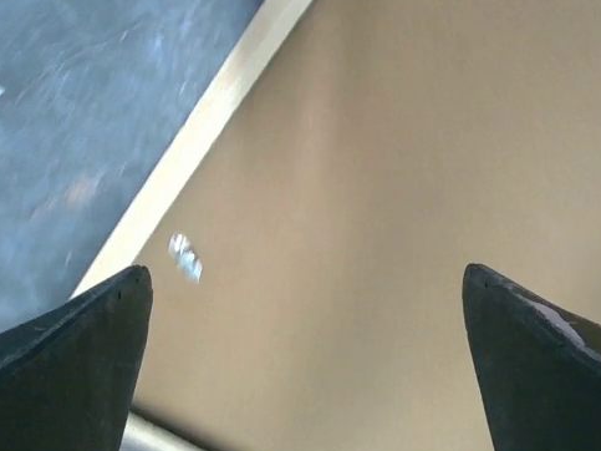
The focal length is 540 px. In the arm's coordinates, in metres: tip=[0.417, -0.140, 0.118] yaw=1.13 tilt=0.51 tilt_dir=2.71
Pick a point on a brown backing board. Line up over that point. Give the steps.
Brown backing board: at (533, 109)
Going straight down, the gripper lands at: (307, 170)
Gap right in the image ~ 0.099 m
Gap up in the image ~ 0.028 m
Image right, in the arm's axes = (cos(yaw), sin(yaw)) = (cos(1.13), sin(1.13)) = (0.427, 0.904)
Image up, in the arm's axes = (-sin(yaw), cos(yaw)) = (-0.904, 0.427)
Move = gap right * image right + gap up * image up = 0.099 * (0.427, 0.904) + 0.028 * (-0.904, 0.427) = (0.017, 0.101) m
Goal = tip + move = (0.417, -0.140) + (0.017, 0.101) = (0.434, -0.039) m
Distance to move = sqrt(0.017**2 + 0.101**2) = 0.102 m
Already lined up (within 0.02 m)? 0.102 >= 0.02, so no
